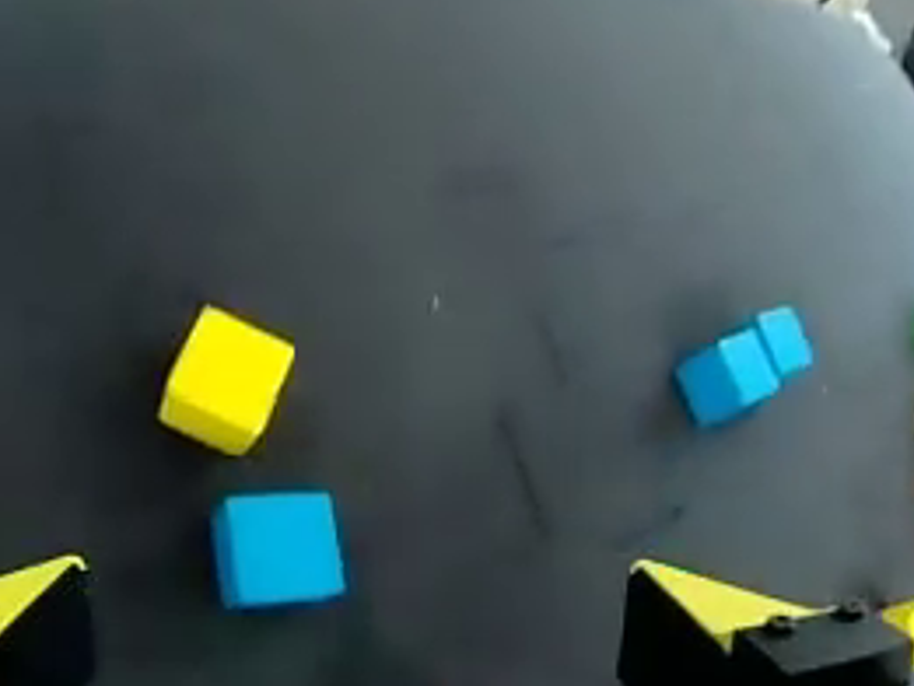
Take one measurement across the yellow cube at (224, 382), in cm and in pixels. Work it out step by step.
Actual size ≈ 3.2 cm
Endpoints: (175, 358), (275, 408)
Size in pixels = sqrt((275 - 175)^2 + (408 - 358)^2) = 112 px
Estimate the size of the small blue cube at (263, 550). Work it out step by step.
Actual size ≈ 3.5 cm
Endpoints: (216, 556), (342, 542)
Size in pixels = sqrt((342 - 216)^2 + (556 - 542)^2) = 127 px
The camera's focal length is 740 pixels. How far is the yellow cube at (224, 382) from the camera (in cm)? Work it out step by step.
Distance from the camera = focal length * actual size / size in pixels = 740 * 3.2 / 112 = 21.1 cm
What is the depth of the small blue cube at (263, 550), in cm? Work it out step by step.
Distance from the camera = focal length * actual size / size in pixels = 740 * 3.5 / 127 = 20.4 cm
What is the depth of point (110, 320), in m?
0.235
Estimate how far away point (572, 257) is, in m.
0.315
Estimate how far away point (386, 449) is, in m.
0.247
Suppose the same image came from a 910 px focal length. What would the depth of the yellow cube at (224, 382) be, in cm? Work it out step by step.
Distance from the camera = focal length * actual size / size in pixels = 910 * 3.2 / 112 = 26.0 cm
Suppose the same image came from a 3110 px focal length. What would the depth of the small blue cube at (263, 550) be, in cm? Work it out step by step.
Distance from the camera = focal length * actual size / size in pixels = 3110 * 3.5 / 127 = 85.7 cm
